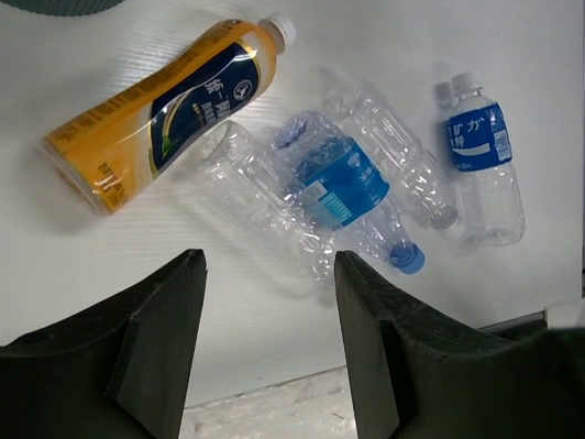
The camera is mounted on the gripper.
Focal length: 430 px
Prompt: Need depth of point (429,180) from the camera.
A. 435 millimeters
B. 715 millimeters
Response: A

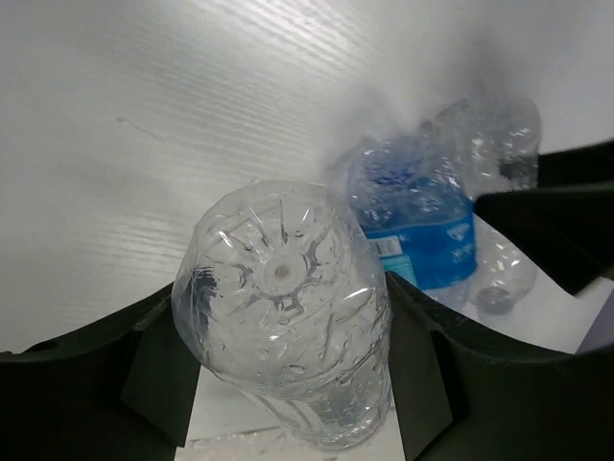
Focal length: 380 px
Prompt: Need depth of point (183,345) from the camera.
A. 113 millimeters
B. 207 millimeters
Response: A

